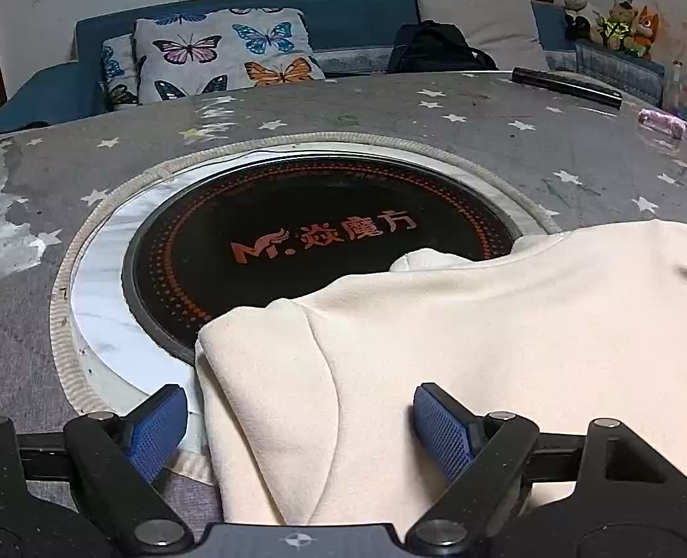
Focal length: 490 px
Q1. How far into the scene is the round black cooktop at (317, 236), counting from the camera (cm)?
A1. approximately 28.0 cm

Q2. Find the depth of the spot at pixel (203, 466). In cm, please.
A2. approximately 15.3 cm

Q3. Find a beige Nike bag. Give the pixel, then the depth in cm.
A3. no beige Nike bag in view

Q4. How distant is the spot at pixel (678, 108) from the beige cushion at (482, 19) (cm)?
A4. approximately 91.0 cm

